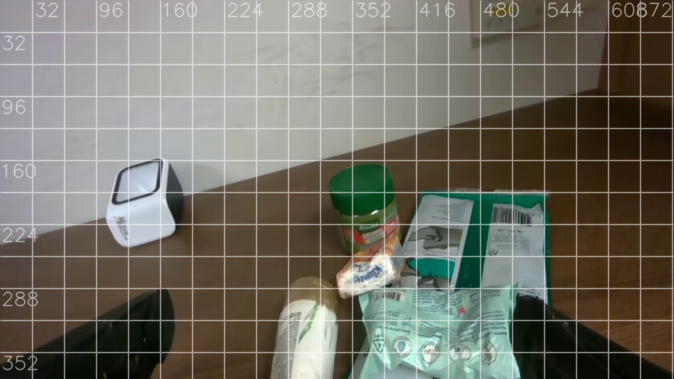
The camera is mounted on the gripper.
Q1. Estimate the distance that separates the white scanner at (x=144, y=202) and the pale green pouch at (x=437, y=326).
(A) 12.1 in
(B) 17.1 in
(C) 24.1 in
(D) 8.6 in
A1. B

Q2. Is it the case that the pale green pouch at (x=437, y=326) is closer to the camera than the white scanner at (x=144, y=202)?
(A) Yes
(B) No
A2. A

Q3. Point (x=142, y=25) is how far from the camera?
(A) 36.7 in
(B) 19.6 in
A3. B

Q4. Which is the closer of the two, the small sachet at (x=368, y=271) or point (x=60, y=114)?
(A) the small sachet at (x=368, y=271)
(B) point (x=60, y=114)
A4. A

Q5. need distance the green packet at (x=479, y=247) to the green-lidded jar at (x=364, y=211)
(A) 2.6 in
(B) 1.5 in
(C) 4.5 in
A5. C

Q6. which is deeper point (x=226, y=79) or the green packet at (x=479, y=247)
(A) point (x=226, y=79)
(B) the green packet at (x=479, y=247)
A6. A

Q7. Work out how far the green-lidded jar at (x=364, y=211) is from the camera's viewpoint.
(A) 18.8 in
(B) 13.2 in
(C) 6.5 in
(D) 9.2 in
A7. B

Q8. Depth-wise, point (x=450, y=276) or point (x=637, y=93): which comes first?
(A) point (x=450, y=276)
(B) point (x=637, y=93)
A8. A

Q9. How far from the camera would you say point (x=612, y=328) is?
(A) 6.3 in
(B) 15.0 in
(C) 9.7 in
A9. C

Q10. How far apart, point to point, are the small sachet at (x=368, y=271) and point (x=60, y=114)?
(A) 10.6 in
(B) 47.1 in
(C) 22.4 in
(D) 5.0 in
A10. C

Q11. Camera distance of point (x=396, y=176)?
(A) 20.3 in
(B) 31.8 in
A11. A

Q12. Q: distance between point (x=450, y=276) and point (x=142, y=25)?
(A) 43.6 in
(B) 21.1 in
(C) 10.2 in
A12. B

